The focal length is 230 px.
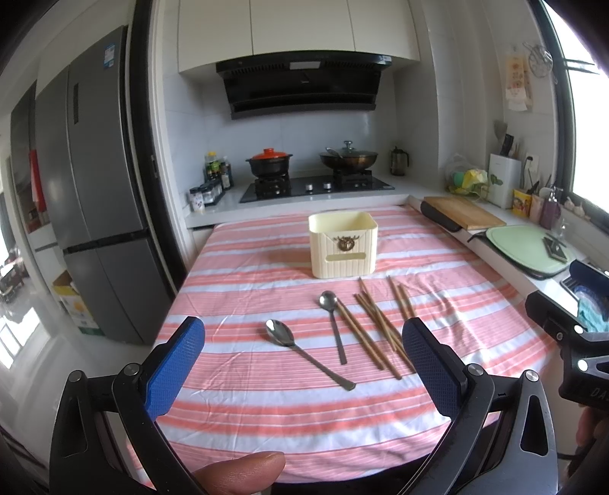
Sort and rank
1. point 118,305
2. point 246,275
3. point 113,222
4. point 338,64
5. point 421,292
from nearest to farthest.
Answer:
point 421,292 → point 246,275 → point 113,222 → point 338,64 → point 118,305

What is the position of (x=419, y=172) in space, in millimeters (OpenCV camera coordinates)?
(684, -465, 1192)

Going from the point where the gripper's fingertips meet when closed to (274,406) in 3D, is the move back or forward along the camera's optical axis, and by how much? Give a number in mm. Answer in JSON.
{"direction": "forward", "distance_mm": 159}

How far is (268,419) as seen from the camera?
269 mm

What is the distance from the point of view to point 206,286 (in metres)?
0.569

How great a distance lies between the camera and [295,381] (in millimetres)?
328

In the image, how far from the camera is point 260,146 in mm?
1354

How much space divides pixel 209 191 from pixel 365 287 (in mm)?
868

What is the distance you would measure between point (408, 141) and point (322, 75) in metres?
0.654

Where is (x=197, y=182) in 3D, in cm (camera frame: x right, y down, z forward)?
(-55.7, -36.7, 112.2)

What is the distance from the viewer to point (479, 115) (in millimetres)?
753

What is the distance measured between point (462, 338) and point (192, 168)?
1.267 m

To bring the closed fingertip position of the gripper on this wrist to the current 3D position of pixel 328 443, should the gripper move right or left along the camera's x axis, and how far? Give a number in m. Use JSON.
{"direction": "right", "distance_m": 0.034}

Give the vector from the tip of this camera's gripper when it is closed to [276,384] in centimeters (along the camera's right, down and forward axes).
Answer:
(-4.0, 17.2, 19.6)

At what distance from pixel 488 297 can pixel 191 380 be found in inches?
25.52

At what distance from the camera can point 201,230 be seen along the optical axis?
0.983 meters

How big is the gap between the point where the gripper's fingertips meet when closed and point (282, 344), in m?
0.302

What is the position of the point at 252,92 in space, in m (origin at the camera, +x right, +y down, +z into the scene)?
(-0.271, -0.875, 1.053)

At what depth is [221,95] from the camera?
116.5cm

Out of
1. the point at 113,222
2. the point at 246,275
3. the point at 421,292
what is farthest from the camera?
the point at 113,222

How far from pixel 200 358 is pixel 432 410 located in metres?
0.399

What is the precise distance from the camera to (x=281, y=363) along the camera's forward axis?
0.362 metres

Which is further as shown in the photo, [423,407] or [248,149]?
[248,149]

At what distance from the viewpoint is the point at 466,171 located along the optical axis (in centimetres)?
86.3

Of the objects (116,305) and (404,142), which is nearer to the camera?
(116,305)

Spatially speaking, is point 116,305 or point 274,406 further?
point 116,305

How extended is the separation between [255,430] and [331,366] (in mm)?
160
